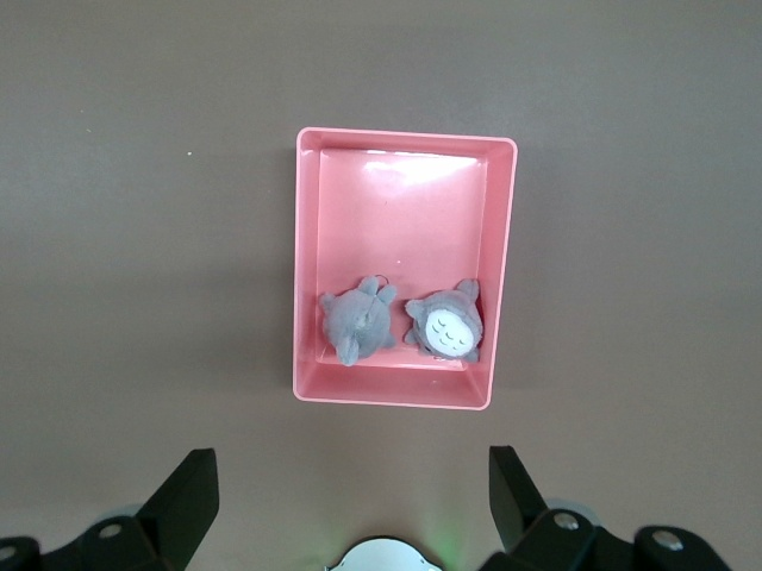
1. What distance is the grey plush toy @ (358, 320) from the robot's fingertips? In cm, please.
40.8 cm
